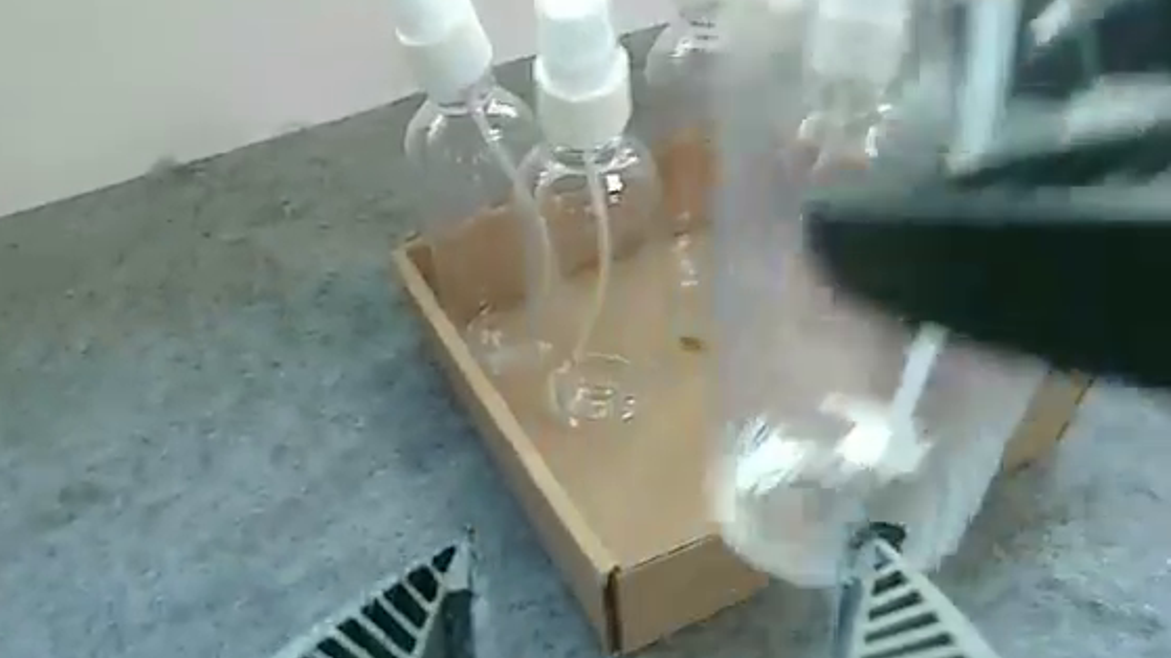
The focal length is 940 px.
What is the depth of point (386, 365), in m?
0.343
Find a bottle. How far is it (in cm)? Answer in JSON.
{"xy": [591, 179], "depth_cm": 24.3}
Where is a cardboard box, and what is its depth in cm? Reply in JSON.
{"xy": [610, 493], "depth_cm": 28.9}
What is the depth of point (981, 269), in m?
0.073
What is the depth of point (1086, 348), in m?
0.069
